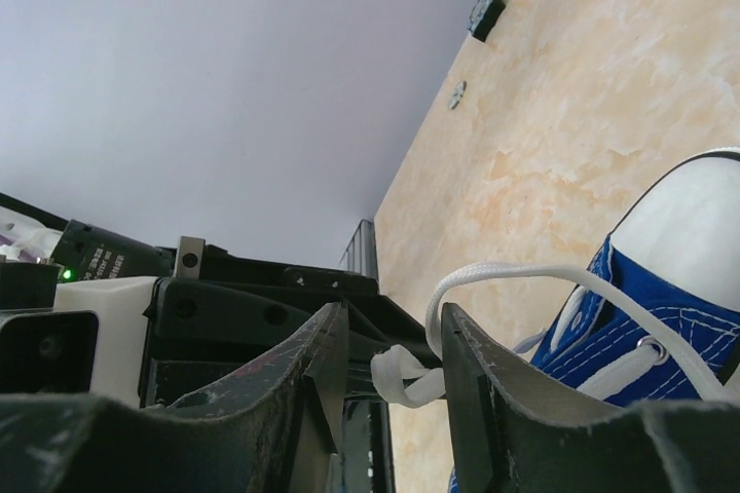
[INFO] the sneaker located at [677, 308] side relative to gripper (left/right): right
